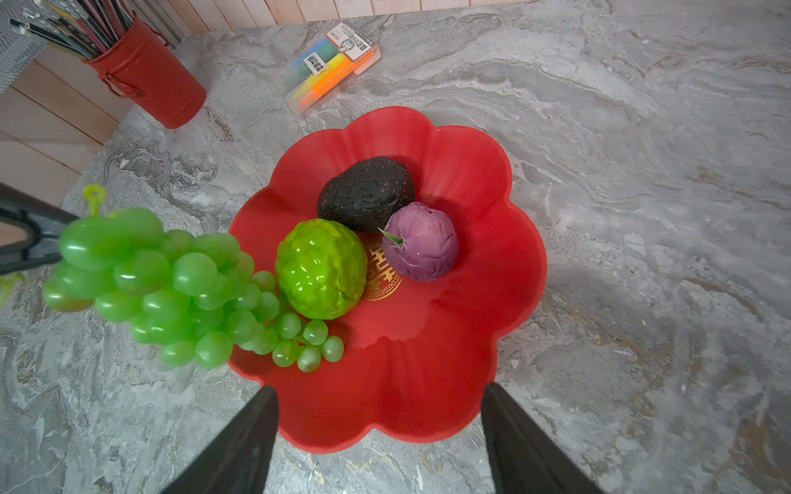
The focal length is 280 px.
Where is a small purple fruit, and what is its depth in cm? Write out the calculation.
Position in the image: (418, 242)
Opposite edges: (402, 207), (438, 278)
Size in pixels = √((438 - 402)² + (278 - 207)²) = 80 px
Actual size ≈ 5.7 cm
Depth = focal length × actual size / size in pixels = 280 × 5.7 / 80 = 19.9 cm
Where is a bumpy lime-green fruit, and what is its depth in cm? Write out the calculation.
Position in the image: (319, 266)
Opposite edges: (275, 265), (365, 272)
Size in pixels = √((365 - 275)² + (272 - 265)²) = 90 px
Actual size ≈ 6.8 cm
Depth = focal length × actual size / size in pixels = 280 × 6.8 / 90 = 21.2 cm
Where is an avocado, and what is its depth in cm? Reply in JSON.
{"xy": [361, 198], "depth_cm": 23.1}
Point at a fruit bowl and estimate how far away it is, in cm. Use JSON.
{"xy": [421, 333], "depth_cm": 22.2}
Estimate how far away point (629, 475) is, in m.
0.164
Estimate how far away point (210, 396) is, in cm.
26.3
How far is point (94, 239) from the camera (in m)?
0.108
